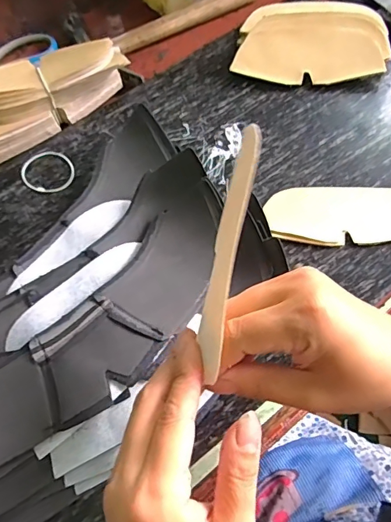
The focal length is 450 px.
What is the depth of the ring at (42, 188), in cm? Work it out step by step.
Edge pixels: (19, 172), (75, 172)
Actual size ≈ 5.9 cm
Apparent size = 75 - 19 = 56 px
Distance from the camera = focal length · actual size / apparent size = 450 · 5.9 / 56 = 47.4 cm
